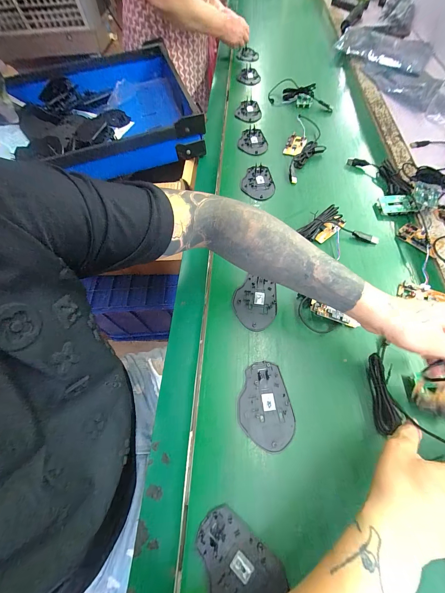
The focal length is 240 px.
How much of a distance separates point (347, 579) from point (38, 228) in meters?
0.367

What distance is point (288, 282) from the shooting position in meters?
0.304

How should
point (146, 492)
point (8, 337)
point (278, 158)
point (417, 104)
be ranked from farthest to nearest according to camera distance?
point (417, 104) → point (278, 158) → point (146, 492) → point (8, 337)

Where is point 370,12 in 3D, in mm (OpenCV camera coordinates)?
(711, -1366, 1112)

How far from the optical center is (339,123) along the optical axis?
644 mm

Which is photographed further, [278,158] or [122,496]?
[278,158]

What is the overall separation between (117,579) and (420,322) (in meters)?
0.549

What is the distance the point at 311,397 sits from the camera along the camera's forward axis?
338mm

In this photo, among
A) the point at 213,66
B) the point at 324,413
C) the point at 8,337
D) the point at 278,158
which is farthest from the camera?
the point at 213,66

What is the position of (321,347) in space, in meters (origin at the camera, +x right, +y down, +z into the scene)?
(0.153, 0.078, 0.364)

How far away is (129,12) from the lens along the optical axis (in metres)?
0.877

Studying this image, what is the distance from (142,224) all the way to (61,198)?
6.9 centimetres

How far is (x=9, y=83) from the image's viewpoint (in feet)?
2.461

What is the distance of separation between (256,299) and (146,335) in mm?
890

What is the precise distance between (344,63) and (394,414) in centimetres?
117.9

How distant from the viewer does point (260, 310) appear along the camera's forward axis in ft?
1.307

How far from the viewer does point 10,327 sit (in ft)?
0.578

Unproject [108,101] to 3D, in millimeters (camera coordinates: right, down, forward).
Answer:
(-350, -601, 730)

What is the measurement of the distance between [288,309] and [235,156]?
0.444 metres

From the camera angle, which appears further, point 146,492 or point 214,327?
point 214,327

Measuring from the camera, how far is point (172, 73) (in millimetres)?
718

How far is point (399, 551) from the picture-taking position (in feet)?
0.668
